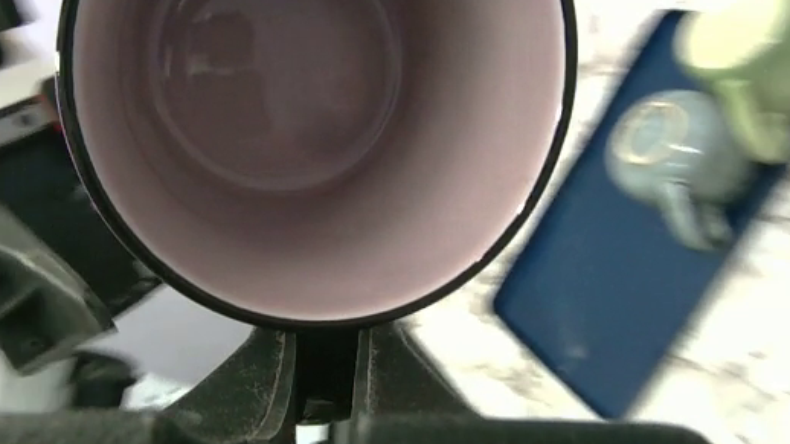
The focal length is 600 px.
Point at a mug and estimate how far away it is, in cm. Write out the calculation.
Position in the image: (674, 157)
Opposite edges: (629, 110), (733, 202)
Span in pixels = √((733 − 629)² + (202 − 110)²) = 139 px
Physical span ≈ 10.6 cm
Distance from the camera = focal length × physical span / span in pixels = 600 × 10.6 / 139 = 45.8 cm
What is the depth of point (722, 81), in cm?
43.1
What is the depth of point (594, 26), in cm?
69.7
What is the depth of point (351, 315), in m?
0.10
